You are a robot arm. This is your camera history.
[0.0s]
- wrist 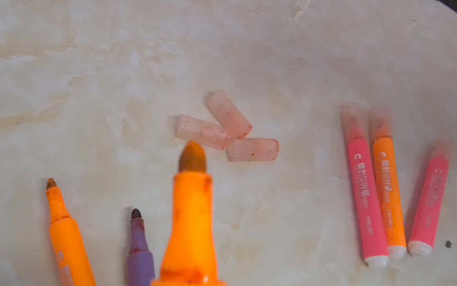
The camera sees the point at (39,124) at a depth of 0.21 m.
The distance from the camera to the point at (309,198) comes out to 0.27 m.
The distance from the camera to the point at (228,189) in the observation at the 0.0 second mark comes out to 0.24 m.
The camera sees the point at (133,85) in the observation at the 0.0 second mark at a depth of 0.25 m.
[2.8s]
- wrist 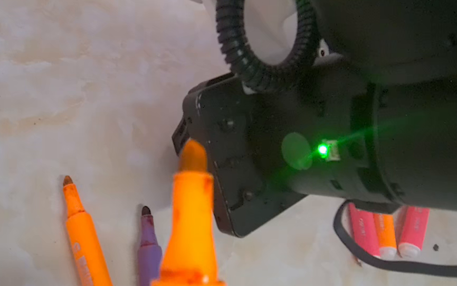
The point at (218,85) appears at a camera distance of 0.16 m.
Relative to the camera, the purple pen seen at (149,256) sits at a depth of 0.19 m.
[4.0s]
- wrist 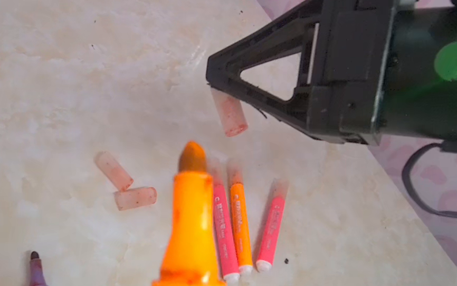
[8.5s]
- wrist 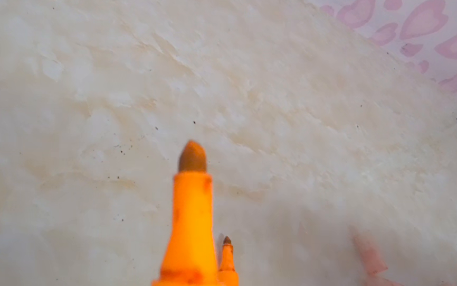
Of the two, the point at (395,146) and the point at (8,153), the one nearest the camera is the point at (8,153).
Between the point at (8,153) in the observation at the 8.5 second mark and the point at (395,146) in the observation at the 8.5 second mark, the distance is 0.46 m.
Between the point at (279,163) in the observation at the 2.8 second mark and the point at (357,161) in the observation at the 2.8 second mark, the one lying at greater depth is the point at (279,163) in the observation at the 2.8 second mark.
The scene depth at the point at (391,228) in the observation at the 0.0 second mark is 0.27 m.
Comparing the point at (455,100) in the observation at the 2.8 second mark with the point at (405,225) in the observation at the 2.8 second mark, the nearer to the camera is the point at (455,100) in the observation at the 2.8 second mark.
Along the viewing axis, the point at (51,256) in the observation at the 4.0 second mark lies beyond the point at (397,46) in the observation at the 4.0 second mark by 0.07 m.
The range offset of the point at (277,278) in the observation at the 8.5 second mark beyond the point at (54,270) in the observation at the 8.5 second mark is 0.09 m.
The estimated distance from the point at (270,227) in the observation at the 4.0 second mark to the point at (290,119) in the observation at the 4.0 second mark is 0.22 m.
